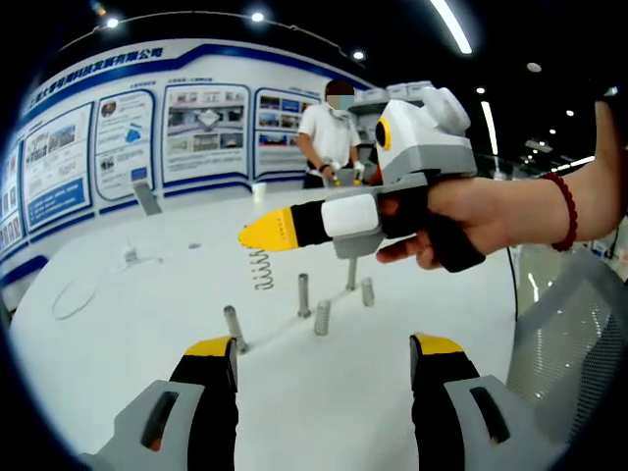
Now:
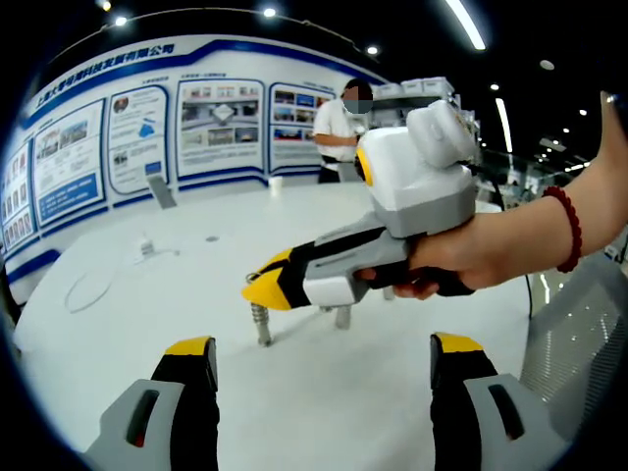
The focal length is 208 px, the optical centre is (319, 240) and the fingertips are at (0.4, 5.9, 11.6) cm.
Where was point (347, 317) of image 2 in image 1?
[325, 324]
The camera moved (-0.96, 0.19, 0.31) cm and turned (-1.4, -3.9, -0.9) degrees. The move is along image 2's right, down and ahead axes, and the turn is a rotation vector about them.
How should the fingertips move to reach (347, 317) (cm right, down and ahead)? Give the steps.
In image 1: (325, 324)
Lens distortion: small
With the camera's turn undone = (325, 324) rotated by (1.4, 3.9, 0.9) degrees = (338, 319)
Parallax in x = 338 − 347 = -9 px, too small to triangulate
Estimated depth ≈ 23.1 cm
Right of the camera ≈ 3.3 cm
Down from the camera ≈ 9.0 cm
From the fingertips = (right, down, depth) − fingertips = (3.3, 9.0, 23.1) − (0.4, 5.9, 11.6) = (2.9, 3.1, 11.5) cm
Between the fingers? no
